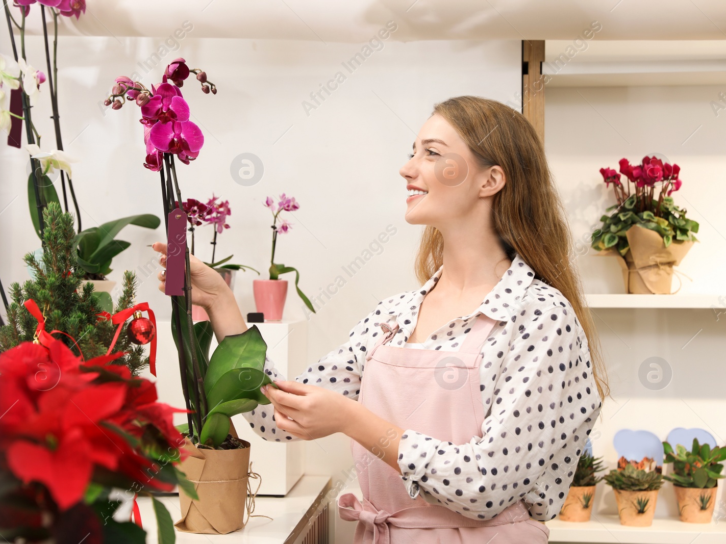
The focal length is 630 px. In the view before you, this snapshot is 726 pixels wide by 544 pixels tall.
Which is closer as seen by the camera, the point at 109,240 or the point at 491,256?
the point at 491,256

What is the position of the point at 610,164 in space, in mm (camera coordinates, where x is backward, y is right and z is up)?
(-1676, 658, 285)

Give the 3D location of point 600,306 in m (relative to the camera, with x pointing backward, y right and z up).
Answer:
(-1.49, 0.56, -0.08)

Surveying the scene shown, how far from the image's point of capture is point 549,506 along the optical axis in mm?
979

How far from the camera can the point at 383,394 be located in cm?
106

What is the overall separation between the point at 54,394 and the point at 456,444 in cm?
83

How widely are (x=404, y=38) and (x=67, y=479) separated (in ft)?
4.46

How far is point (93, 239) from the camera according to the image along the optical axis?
1361mm

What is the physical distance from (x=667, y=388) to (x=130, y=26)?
1597 millimetres

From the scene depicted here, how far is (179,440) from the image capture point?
30cm

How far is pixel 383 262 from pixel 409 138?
0.32 m

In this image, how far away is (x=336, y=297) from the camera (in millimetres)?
1571

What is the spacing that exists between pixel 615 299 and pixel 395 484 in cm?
76

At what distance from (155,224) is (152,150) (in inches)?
29.4

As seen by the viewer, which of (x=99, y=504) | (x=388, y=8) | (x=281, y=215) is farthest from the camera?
(x=281, y=215)

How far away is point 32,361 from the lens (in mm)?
231

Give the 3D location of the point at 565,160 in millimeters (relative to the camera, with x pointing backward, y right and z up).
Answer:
(-1687, 541, 298)

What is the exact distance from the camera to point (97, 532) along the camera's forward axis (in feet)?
0.74

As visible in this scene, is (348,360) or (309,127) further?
(309,127)

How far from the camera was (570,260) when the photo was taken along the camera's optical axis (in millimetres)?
1209

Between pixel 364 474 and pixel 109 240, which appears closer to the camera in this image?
pixel 364 474

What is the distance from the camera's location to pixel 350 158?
5.18ft

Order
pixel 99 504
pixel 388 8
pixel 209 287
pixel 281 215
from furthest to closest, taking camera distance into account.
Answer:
pixel 281 215 > pixel 388 8 > pixel 209 287 > pixel 99 504
